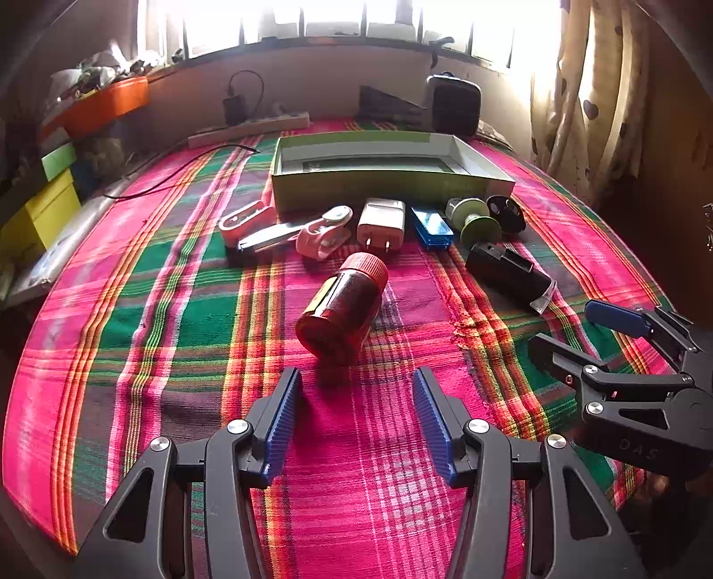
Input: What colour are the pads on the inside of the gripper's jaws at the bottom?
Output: Dark blue.
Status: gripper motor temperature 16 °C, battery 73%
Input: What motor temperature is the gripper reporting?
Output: 16 °C.
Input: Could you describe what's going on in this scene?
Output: A table covered in a colourful plaid cloth holds a scatter of small items, including a tilted bottle, a charger and some pink gadgets, with a shallow open box behind them. Dark gripper jaws reach in from the bottom, and another gripper sits at the right. Bright light comes through a window at the back, beside a patterned curtain.
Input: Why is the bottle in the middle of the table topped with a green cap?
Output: Its cap is red, not green.
Input: What is the depth value of the open green box at <388, 172>?
Output: 21.3 cm
